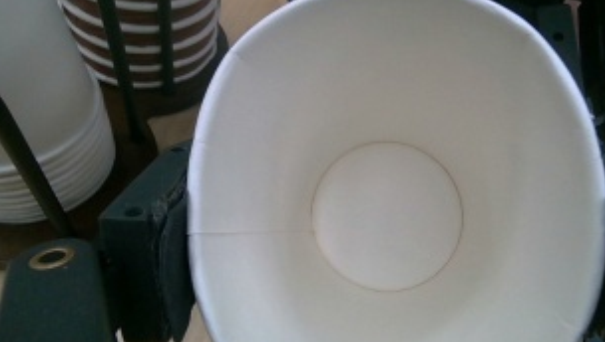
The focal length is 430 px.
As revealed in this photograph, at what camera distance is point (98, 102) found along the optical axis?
20.0cm

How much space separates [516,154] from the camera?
3.04 inches

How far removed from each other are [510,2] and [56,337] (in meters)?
0.143

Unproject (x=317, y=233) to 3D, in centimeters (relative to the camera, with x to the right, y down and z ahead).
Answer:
(0.4, 1.5, 10.5)

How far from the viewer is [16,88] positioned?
0.154 m

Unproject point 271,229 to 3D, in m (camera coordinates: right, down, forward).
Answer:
(-0.006, 0.012, 0.090)

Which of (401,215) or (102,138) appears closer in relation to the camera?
(401,215)

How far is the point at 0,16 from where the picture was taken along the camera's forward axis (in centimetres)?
13.6

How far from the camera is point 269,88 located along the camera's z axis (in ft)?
0.268

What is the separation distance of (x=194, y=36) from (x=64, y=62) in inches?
3.58

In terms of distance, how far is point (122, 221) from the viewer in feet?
0.212

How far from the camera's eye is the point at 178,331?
7.4cm

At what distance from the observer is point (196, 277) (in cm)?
7.4

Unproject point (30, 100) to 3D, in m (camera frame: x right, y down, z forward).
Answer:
(-0.098, -0.026, 0.160)

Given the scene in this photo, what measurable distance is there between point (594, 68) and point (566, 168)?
0.073 m

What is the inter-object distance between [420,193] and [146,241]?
6.3cm

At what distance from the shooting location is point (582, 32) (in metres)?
0.123

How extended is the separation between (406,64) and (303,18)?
2.2cm

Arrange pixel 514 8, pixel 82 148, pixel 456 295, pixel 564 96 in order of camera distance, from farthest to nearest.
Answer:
pixel 82 148 > pixel 514 8 > pixel 456 295 > pixel 564 96

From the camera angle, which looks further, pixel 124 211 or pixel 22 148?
pixel 22 148

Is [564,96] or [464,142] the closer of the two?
[564,96]

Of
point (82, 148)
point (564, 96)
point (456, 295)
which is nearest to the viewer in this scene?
point (564, 96)

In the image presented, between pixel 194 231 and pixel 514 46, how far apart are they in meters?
0.062
